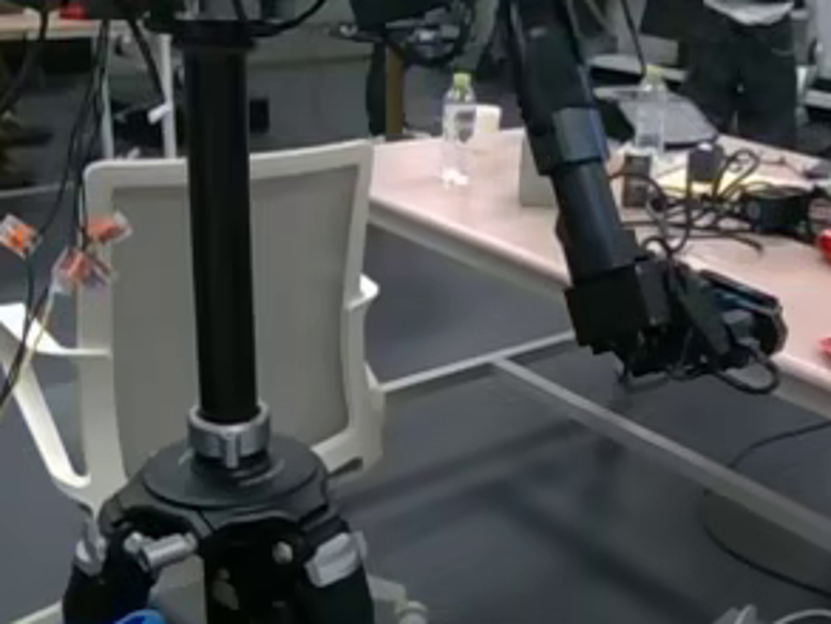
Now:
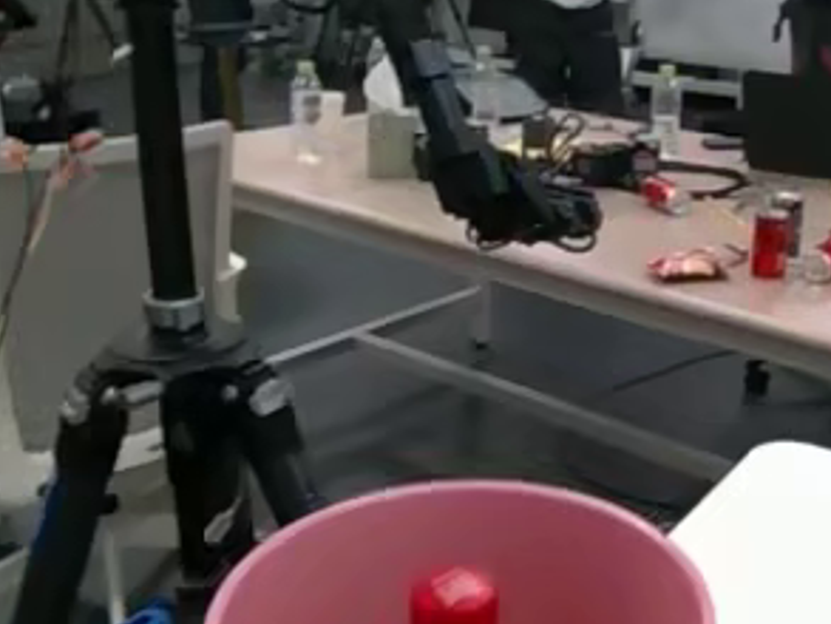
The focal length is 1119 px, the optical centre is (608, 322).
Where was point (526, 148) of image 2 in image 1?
[690, 182]
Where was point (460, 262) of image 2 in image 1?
hidden
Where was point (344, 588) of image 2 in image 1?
out of view
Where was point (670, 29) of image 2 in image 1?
out of view
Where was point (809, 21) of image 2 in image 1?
out of view
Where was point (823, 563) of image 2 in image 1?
out of view
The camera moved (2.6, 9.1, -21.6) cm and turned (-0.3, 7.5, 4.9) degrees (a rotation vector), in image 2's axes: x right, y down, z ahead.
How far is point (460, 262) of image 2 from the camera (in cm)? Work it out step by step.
In image 1: hidden, so can't triangulate
Estimated depth ≈ 189.7 cm
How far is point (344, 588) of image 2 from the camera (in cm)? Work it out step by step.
In image 1: out of view, so can't triangulate
Estimated depth ≈ 42.1 cm
